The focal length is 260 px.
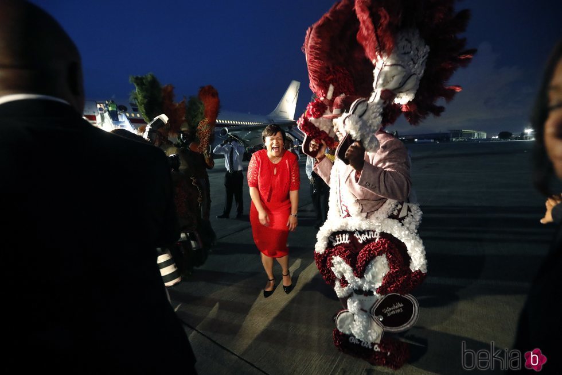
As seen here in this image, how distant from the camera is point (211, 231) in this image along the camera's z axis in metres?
3.71

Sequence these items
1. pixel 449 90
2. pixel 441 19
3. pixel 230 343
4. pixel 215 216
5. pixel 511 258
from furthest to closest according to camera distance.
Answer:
pixel 215 216
pixel 511 258
pixel 230 343
pixel 449 90
pixel 441 19

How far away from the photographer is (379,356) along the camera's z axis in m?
1.71

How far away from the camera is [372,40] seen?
1.33 metres

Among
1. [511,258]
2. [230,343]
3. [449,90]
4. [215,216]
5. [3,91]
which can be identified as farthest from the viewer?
[215,216]

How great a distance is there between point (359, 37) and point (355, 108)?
1.28ft

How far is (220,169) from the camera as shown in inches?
557

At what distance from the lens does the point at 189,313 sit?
241 centimetres

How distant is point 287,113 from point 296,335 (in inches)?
1129

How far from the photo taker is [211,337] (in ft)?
6.89

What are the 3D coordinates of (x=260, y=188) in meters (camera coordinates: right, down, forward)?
(-0.20, 0.01, 2.57)

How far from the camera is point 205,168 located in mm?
4055

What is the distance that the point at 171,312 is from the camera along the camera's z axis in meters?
0.88

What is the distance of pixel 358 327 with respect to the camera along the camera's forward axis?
171 centimetres

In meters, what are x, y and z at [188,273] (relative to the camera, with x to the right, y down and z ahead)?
(-1.07, 1.00, 3.06)

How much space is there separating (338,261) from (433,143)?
59.4m

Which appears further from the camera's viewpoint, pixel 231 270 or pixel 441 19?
pixel 231 270

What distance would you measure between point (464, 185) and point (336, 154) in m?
7.81

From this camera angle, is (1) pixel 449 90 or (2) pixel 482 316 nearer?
(1) pixel 449 90

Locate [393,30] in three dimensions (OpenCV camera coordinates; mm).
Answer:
(558, -775, 1300)

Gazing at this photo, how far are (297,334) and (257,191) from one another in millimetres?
1276

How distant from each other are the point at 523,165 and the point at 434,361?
43.5 ft

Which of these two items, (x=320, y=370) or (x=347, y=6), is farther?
(x=320, y=370)
